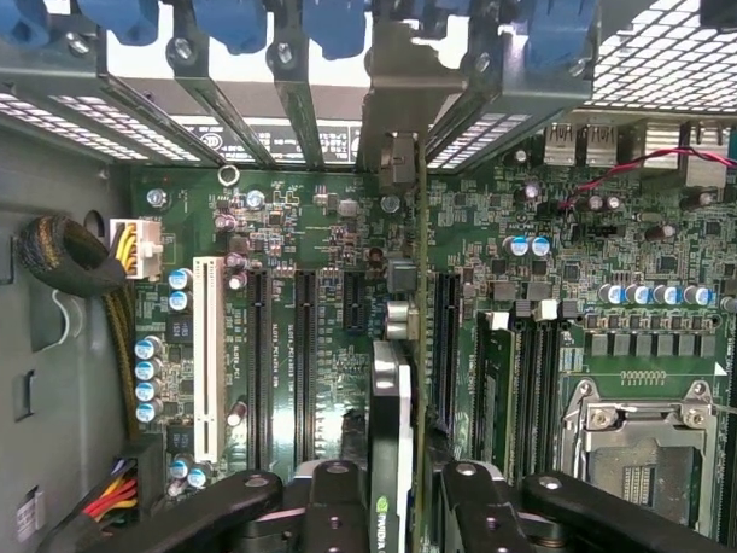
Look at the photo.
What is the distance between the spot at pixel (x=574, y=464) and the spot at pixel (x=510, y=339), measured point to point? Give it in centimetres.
7.5 cm
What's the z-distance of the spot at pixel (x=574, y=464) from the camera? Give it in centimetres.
20.9 cm
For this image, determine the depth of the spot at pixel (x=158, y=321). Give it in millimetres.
204 mm
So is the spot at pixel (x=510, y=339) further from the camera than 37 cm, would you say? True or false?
False
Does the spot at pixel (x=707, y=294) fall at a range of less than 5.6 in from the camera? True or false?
False
